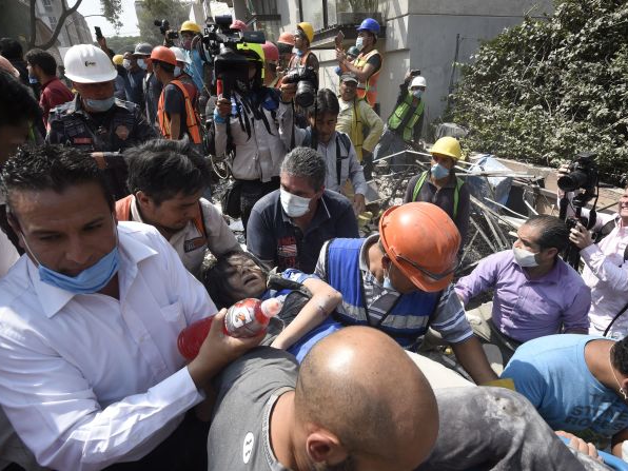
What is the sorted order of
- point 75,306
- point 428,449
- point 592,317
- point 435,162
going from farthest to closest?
point 435,162, point 592,317, point 75,306, point 428,449

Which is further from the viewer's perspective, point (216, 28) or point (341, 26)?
point (341, 26)

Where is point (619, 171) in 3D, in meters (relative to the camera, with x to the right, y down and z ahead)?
(4.61, -0.97, 5.75)

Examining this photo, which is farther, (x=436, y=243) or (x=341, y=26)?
(x=341, y=26)

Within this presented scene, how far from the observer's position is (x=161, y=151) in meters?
2.12

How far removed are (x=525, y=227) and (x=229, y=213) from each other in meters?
2.67

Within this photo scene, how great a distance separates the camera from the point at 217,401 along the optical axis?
1308 millimetres

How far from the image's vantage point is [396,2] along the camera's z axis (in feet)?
28.7

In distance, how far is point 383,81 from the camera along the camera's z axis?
1013cm

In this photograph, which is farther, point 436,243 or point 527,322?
point 527,322

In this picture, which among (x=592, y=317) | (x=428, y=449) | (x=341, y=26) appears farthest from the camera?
(x=341, y=26)

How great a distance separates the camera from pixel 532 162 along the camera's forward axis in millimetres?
6667

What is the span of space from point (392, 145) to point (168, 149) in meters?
5.61

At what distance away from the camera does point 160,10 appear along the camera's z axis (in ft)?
124

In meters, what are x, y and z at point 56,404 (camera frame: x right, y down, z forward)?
(-0.72, 0.48, 1.14)

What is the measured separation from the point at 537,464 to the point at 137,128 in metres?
3.78

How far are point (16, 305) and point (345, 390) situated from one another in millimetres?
1008

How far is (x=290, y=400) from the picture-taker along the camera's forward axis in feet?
3.66

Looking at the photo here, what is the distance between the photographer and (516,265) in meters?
2.98

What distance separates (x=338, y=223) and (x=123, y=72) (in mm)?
8690

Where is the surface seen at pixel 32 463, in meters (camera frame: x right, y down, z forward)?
(-0.96, 0.78, 1.38)

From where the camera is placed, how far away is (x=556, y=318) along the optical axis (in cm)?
285

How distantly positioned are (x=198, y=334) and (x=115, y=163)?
179 cm
